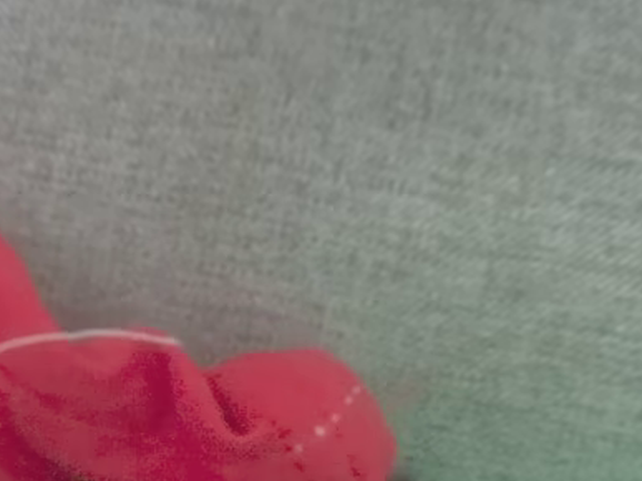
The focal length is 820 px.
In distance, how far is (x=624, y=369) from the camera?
101mm

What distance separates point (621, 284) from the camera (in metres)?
0.103

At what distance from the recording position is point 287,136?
10.5 centimetres

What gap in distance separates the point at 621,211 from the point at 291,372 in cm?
4.4

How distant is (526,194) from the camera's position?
0.343 ft

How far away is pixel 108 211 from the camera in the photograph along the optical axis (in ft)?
0.337

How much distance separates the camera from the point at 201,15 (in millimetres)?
108

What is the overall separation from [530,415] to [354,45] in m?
0.050

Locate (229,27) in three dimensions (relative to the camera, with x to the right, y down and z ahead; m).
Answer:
(-0.012, -0.027, 0.108)

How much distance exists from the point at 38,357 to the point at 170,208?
0.026m

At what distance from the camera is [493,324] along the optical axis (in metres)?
0.101

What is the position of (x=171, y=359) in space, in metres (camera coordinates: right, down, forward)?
(-0.017, 0.013, 0.089)

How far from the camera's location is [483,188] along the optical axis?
0.343 feet

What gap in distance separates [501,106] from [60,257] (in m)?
0.058

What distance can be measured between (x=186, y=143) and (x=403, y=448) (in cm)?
4.6

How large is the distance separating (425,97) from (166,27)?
1.33 inches

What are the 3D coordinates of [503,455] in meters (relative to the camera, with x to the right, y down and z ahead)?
(0.022, 0.026, 0.099)

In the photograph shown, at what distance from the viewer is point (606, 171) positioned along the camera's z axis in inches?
4.16
